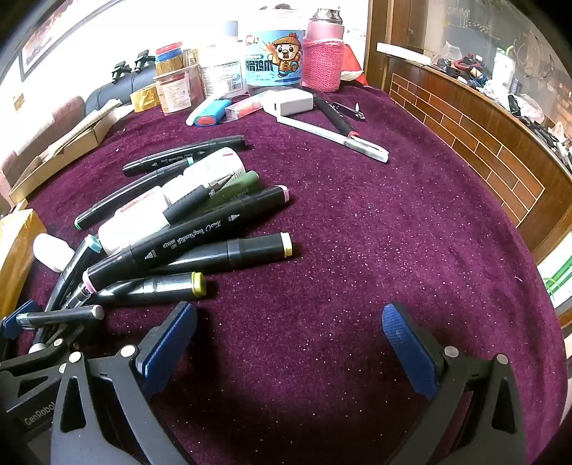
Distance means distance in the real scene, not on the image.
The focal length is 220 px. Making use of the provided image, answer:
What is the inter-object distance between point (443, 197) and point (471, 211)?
29 millimetres

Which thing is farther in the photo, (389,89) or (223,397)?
(389,89)

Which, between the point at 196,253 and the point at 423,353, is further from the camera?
the point at 196,253

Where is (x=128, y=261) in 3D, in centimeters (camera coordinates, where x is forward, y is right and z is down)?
(10.0, -8.9, 1.1)

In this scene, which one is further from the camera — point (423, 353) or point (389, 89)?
point (389, 89)

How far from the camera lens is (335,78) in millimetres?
300

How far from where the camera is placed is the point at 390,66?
2.682ft

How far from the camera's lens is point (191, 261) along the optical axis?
0.375 ft

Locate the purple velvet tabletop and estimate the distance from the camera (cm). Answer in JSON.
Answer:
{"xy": [358, 250], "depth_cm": 13.2}

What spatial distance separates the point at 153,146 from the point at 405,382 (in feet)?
1.096

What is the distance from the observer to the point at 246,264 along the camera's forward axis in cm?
12.2

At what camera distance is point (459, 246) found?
13.1cm

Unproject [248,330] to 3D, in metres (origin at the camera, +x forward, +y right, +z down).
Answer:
(0.105, -0.020, 0.045)

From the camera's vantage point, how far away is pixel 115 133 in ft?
0.952

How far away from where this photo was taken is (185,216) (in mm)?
120

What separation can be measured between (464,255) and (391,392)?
0.372ft

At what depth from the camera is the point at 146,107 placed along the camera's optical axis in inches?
13.88

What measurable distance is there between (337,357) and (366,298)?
0.122 ft
